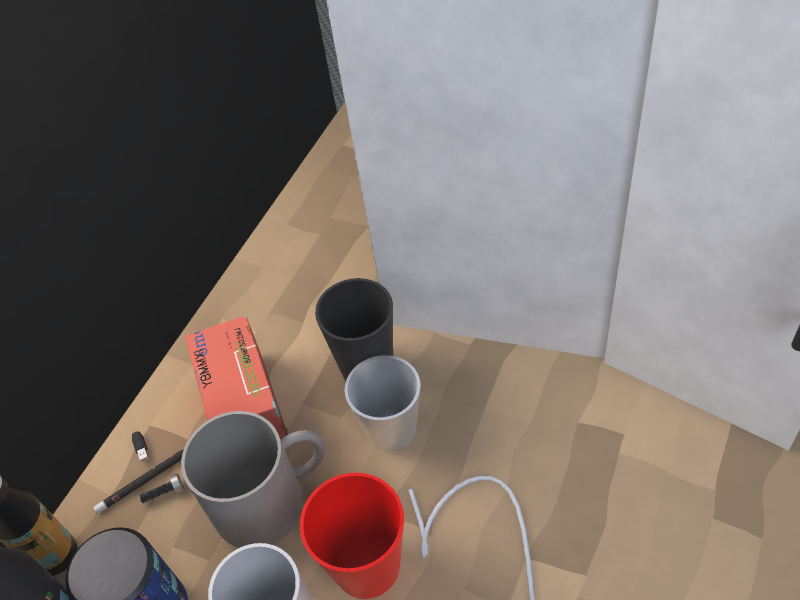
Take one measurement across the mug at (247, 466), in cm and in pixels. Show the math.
Actual size: about 11.8 cm
Endpoints: (220, 535), (266, 420)
Size in the image = sqrt((266 - 220)^2 + (535 - 420)^2) = 124 px
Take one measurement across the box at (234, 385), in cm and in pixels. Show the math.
Actual size: about 6.7 cm
Endpoints: (201, 397), (267, 375)
Size in the image = sqrt((267 - 201)^2 + (397 - 375)^2) = 70 px
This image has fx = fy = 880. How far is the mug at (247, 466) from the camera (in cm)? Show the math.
Depth = focal length * actual size / size in the image = 880 * 11.8 / 124 = 83.7 cm
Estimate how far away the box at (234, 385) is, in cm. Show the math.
Depth = focal length * actual size / size in the image = 880 * 6.7 / 70 = 84.2 cm
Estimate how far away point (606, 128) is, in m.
0.697
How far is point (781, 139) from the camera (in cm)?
61.1
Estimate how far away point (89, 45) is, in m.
1.148
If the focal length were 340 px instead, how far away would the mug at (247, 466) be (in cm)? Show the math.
Depth = focal length * actual size / size in the image = 340 * 11.8 / 124 = 32.4 cm
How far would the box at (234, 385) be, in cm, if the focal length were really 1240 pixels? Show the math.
Depth = focal length * actual size / size in the image = 1240 * 6.7 / 70 = 118.7 cm
